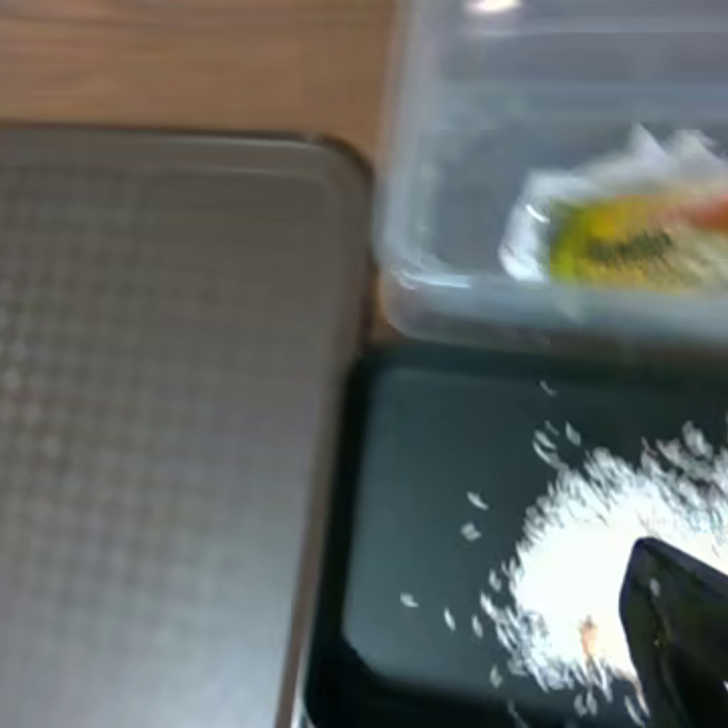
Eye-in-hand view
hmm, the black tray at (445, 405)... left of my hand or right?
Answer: Right
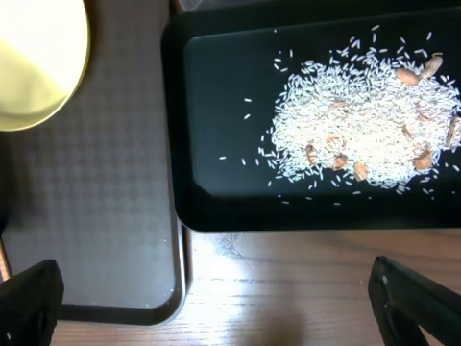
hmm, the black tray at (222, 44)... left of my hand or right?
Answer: Right
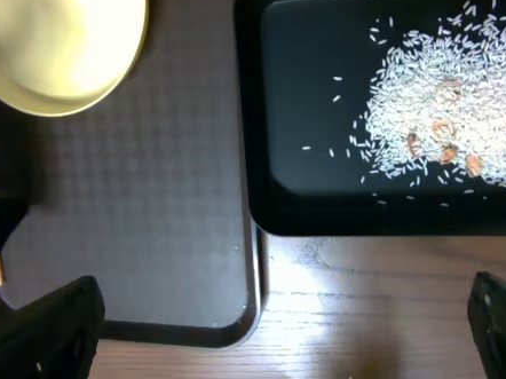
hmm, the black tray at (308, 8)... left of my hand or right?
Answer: Right
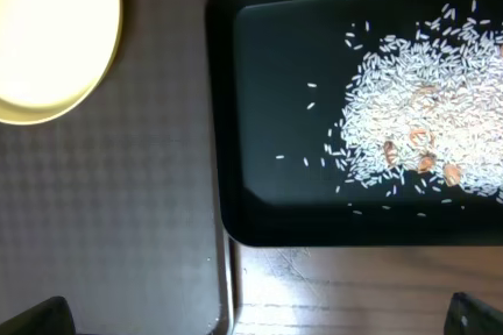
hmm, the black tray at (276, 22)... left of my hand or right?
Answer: Right
